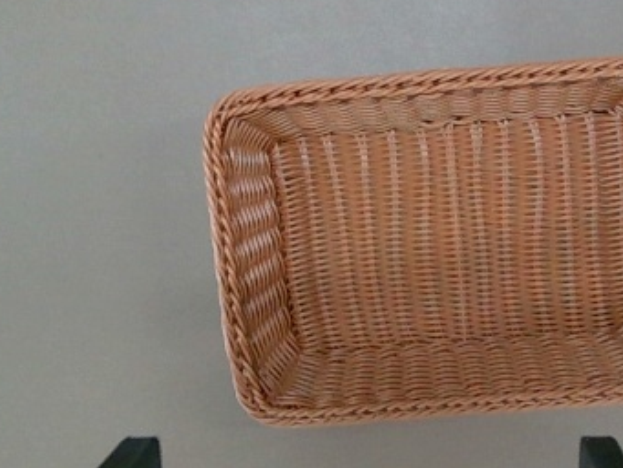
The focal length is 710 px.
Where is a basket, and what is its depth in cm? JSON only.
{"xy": [444, 242], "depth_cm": 55.6}
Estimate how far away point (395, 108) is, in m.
0.519
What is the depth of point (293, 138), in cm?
54.4
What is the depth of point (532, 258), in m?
0.556
